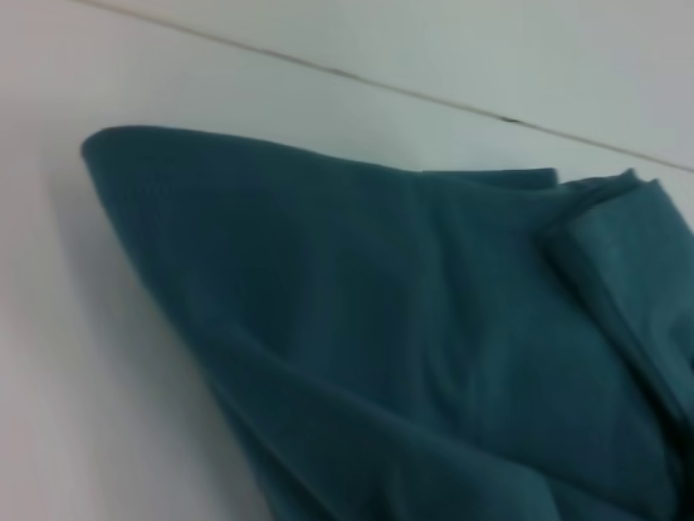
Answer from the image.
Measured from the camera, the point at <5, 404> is 7 in away.
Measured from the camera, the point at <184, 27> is 11 in away.
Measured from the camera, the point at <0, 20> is 9 in away.
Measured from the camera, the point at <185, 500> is 8 in away.
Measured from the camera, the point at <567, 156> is 16 in away.
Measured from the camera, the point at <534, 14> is 18 in away.
